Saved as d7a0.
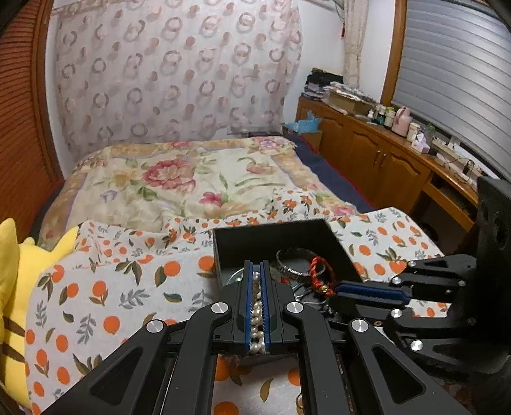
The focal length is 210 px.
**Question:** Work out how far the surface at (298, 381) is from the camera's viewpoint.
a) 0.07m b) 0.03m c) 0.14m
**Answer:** c) 0.14m

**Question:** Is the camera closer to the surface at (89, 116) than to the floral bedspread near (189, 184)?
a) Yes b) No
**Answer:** b) No

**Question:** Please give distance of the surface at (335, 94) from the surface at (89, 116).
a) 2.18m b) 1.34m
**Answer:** a) 2.18m

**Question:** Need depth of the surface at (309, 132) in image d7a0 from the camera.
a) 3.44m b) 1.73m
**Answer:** b) 1.73m

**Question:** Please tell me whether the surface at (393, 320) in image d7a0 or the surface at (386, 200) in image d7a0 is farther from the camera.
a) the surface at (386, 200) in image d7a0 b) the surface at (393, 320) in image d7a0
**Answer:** a) the surface at (386, 200) in image d7a0

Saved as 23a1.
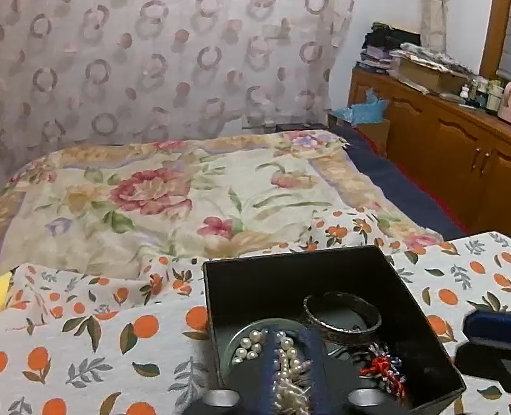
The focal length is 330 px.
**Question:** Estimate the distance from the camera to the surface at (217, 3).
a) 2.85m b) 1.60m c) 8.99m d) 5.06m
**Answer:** b) 1.60m

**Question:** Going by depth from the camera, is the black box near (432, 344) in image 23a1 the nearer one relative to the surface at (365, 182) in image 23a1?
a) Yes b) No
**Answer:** a) Yes

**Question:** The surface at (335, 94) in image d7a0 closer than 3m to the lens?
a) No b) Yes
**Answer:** b) Yes

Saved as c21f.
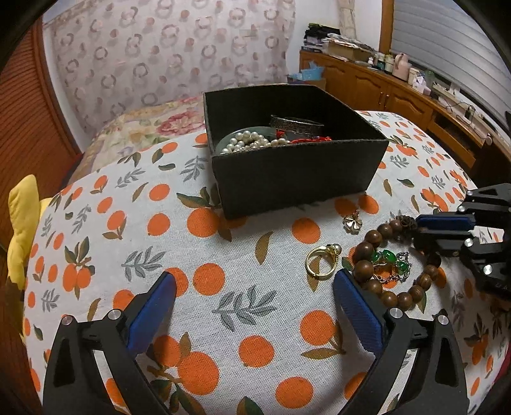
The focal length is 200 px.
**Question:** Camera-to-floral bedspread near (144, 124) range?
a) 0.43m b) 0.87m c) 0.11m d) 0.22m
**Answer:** b) 0.87m

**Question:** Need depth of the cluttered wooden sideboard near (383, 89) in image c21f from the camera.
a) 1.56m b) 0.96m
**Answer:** b) 0.96m

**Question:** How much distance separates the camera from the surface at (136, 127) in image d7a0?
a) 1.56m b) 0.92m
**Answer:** a) 1.56m

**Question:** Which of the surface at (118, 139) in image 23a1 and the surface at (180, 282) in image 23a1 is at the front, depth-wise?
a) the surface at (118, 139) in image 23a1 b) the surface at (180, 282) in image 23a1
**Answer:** b) the surface at (180, 282) in image 23a1

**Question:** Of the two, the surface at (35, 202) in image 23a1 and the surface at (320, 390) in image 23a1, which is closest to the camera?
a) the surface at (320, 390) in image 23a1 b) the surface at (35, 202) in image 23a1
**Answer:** a) the surface at (320, 390) in image 23a1

